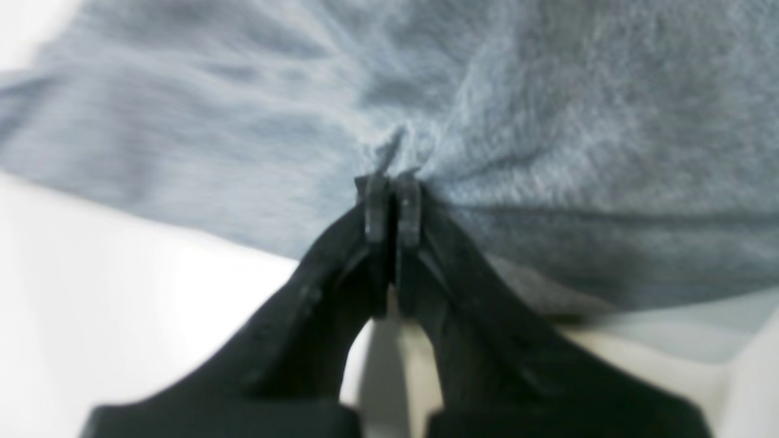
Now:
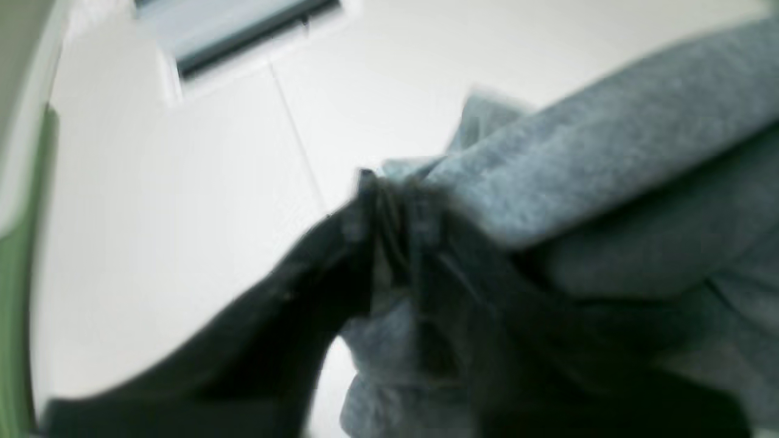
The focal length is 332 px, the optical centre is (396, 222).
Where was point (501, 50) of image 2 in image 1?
out of view
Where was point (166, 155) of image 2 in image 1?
out of view
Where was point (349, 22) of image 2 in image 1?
out of view
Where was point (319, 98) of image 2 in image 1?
out of view
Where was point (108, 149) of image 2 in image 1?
out of view
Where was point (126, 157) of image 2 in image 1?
out of view
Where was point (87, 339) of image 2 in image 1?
out of view
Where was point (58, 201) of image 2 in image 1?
out of view
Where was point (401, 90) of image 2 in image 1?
out of view
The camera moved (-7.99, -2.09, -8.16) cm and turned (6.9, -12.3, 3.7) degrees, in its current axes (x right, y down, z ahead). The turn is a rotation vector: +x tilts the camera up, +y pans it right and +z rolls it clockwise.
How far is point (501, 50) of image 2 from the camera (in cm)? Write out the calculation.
Match in image 1: out of view, so can't triangulate
Estimated depth ≈ 28.0 cm
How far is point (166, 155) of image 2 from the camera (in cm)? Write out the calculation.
Match in image 1: out of view, so can't triangulate
Estimated depth ≈ 34.0 cm
